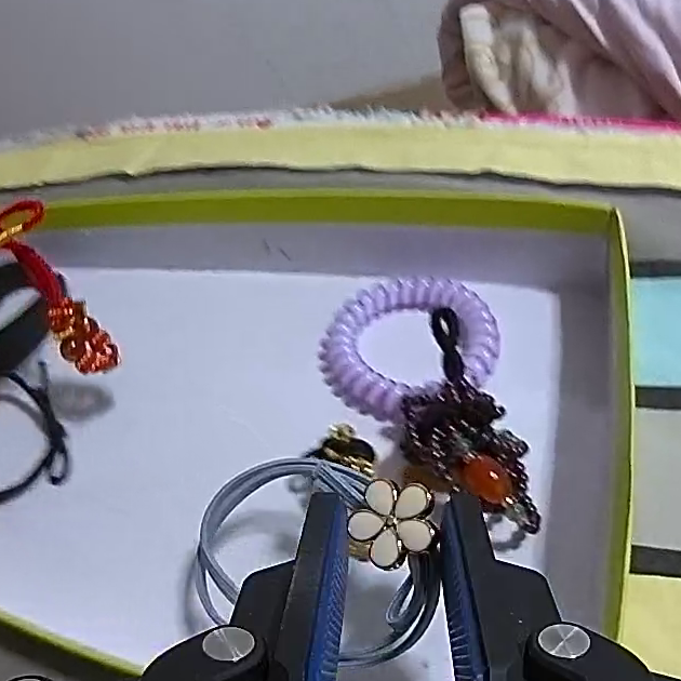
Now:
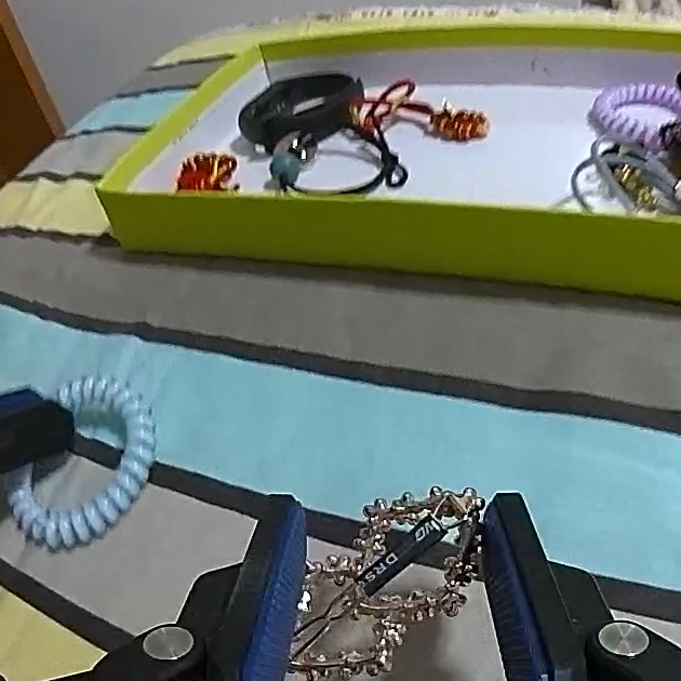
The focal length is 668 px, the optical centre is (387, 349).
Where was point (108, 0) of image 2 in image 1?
out of view
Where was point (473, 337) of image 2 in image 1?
out of view
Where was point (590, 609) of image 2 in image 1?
on the gripper
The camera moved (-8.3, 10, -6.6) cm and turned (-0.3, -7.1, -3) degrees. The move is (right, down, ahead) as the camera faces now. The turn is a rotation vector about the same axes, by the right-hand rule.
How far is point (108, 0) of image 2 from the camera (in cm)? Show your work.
Same point in image 1: out of view, so can't triangulate
Estimated depth: about 111.7 cm
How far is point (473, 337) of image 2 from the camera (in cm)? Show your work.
Same point in image 1: out of view, so can't triangulate
Estimated depth: about 20.3 cm
